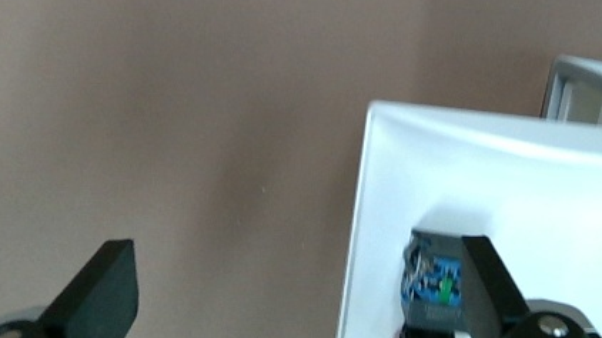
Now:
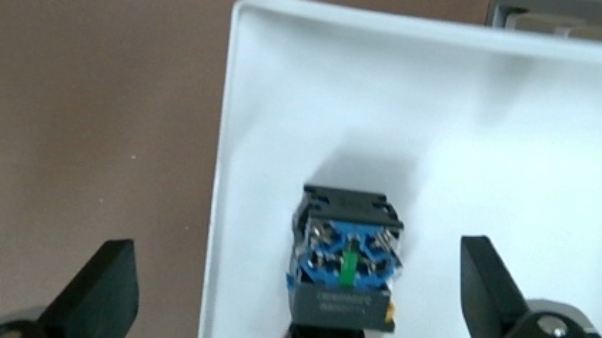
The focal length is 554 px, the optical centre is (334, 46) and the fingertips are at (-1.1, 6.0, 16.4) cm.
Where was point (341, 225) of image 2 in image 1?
[441, 260]
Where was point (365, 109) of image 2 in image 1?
[456, 178]
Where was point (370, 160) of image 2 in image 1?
[458, 213]
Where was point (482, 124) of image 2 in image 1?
[540, 190]
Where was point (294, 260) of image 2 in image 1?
[406, 282]
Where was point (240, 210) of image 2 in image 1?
[368, 245]
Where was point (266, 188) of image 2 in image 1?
[386, 230]
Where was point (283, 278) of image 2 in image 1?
[396, 293]
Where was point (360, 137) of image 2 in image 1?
[451, 197]
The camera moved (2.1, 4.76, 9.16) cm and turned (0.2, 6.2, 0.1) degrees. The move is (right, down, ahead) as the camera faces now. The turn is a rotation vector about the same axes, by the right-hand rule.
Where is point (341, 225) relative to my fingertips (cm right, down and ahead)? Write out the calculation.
Same point in image 1: (441, 260)
Lens distortion: small
Without the rotation = (441, 260) rotated by (-0.2, -6.2, -0.1) degrees = (380, 259)
Shift in x = 380 − 341 = 39 px
Pixels from centre = 380 − 334 = 46 px
Depth = (focal length × move right − pixels from centre × move ahead) / shift = (554 × 2.1 − 46 × 9.16) / 39 = (1163.4 − 421.36) / 39 = 742.04 / 39 = 19.0 cm
Right of the camera = (x − centre x) × depth / focal length = (341 − 334) × 19.0 / 554 = 0.2 cm
Down from the camera = (y − centre y) × depth / focal length = (225 − 46) × 19.0 / 554 = 6.1 cm
From the fingertips = (right, down, depth) − fingertips = (0.2, 6.1, 19.0) − (-1.1, 6.0, 16.4) = (1.3, 0.1, 2.6) cm
Between the fingers? no
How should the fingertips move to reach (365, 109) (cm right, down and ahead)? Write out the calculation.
Same point in image 1: (456, 178)
Lens distortion: small
Without the rotation = (456, 178) rotated by (-0.2, -6.2, -0.1) degrees = (395, 178)
Shift in y = 178 − 109 = 69 px
Pixels from centre = 178 − 46 = 132 px
Depth = (focal length × move down − pixels from centre × move ahead) / shift = (554 × 4.76 − 132 × 9.16) / 69 = (2637.04 − 1209.12) / 69 = 1427.92 / 69 = 20.7 cm
Right of the camera = (x − centre x) × depth / focal length = (365 − 334) × 20.7 / 554 = 1.2 cm
Down from the camera = (y − centre y) × depth / focal length = (109 − 46) × 20.7 / 554 = 2.4 cm
From the fingertips = (right, down, depth) − fingertips = (1.2, 2.4, 20.7) − (-1.1, 6.0, 16.4) = (2.3, -3.6, 4.3) cm
Between the fingers? no
